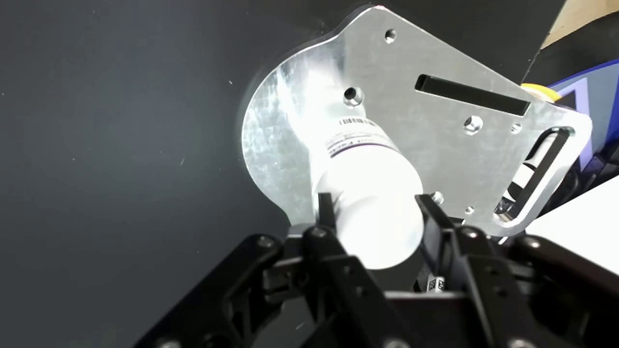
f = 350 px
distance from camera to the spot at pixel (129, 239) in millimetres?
It's roughly 310 millimetres from the lens.

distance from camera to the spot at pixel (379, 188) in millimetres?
It's roughly 165 millimetres from the lens.

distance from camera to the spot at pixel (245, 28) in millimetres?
It's roughly 243 millimetres from the lens.

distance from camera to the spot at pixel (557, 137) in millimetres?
It's roughly 304 millimetres from the lens.

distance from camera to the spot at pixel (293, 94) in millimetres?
It's roughly 246 millimetres from the lens.

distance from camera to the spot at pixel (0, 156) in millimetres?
It's roughly 260 millimetres from the lens.

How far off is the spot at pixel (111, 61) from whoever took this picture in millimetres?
Close to 240 millimetres.

